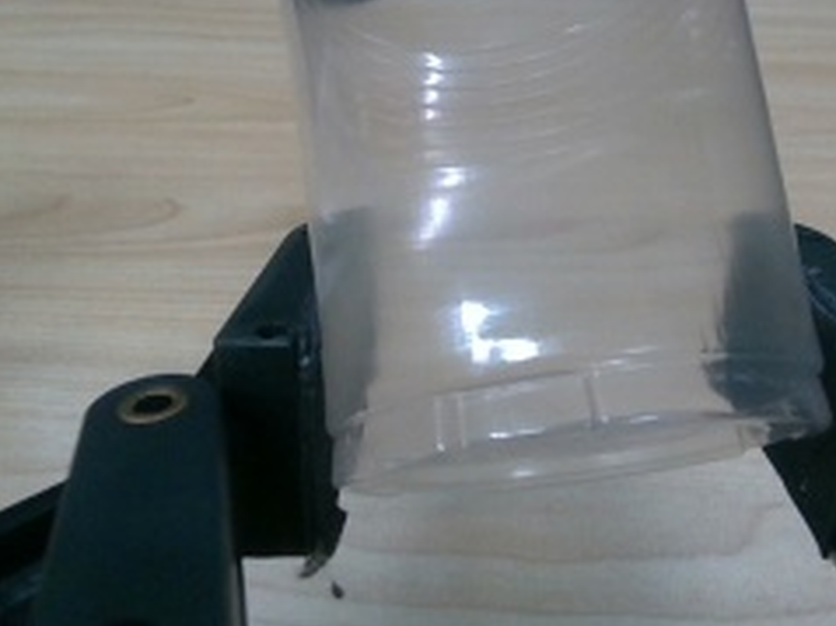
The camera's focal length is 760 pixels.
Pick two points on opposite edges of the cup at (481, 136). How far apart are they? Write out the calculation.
True size ≈ 4.8 cm
Edge pixels: (308, 165), (760, 92)
Apparent size = √((760 − 308)² + (165 − 92)²) = 458 px
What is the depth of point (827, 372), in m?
0.077
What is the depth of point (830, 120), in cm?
29.4
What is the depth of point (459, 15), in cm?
7.5
